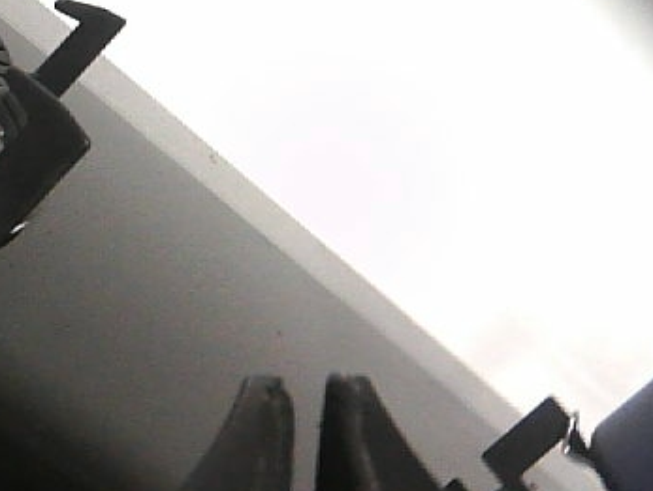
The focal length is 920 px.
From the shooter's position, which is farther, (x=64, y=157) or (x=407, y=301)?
(x=407, y=301)

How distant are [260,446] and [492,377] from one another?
0.62m

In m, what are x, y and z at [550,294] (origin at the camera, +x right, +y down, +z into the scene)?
(0.159, 0.034, 0.669)

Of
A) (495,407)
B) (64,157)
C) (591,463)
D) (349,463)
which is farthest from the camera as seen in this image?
(495,407)

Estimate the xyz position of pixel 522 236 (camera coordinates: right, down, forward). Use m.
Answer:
(0.135, -0.007, 0.645)

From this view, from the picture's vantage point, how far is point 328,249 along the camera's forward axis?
622mm

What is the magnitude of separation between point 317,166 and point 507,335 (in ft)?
0.64

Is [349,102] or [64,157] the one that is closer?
[64,157]

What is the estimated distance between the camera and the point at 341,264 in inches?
24.51

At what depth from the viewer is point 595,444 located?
452mm

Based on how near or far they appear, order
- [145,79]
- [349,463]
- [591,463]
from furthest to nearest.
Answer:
[145,79] → [591,463] → [349,463]

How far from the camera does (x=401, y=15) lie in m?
0.57

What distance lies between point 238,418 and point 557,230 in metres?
0.58

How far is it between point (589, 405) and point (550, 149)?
212 millimetres

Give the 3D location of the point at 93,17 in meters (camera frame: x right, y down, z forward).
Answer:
(-0.094, -0.091, 0.366)

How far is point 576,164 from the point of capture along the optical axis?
62.6 centimetres

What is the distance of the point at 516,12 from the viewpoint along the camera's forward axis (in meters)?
0.57

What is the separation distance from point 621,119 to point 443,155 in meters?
0.12

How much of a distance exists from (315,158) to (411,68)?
0.279ft

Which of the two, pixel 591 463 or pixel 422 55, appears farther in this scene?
pixel 422 55

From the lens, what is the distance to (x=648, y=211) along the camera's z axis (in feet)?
2.13

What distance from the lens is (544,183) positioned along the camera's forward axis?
0.63 m

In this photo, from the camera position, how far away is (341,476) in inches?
3.57
